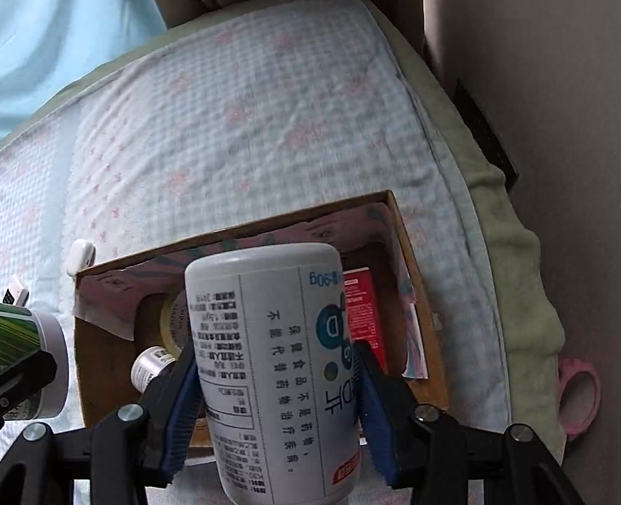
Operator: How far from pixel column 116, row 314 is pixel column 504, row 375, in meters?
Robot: 0.355 m.
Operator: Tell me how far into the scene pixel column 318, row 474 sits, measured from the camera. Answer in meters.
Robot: 0.084 m.
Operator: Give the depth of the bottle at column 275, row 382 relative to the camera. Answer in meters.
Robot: 0.083 m.
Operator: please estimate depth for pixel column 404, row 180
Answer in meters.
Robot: 0.308 m.
